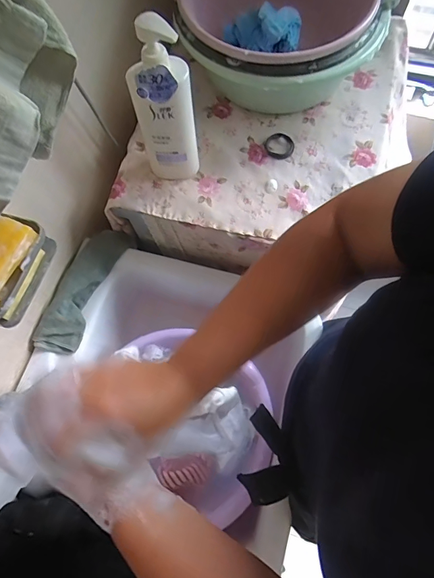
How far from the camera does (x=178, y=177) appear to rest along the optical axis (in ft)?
2.227

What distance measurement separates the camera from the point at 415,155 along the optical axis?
3.716 ft

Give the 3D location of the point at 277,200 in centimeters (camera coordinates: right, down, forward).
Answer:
(11.0, -16.0, 66.4)

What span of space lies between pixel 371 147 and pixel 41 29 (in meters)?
0.573

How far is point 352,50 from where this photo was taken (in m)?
0.594

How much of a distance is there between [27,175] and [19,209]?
5.9 cm

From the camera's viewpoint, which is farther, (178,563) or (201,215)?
(201,215)

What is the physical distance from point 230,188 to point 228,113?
0.178 meters

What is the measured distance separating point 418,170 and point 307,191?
1.389ft

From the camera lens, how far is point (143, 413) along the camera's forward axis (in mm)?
304

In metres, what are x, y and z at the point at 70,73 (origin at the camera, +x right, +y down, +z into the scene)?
(-0.152, -0.226, 0.390)

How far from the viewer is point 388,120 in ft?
2.375

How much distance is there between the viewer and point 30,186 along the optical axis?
2.094 ft

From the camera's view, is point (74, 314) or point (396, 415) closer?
point (396, 415)

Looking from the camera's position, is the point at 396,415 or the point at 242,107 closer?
the point at 396,415

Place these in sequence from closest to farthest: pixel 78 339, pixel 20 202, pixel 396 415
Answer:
pixel 396 415 → pixel 20 202 → pixel 78 339

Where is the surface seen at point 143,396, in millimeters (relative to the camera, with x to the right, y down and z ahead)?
(-59, 88, 311)

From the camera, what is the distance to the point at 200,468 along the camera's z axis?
680mm

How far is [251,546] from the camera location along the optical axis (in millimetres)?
583

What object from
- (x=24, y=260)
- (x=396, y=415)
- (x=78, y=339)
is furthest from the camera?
(x=78, y=339)

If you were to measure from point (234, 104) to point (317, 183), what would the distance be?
23.9cm

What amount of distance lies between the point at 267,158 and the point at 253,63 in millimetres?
162

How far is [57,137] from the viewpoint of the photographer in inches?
24.48
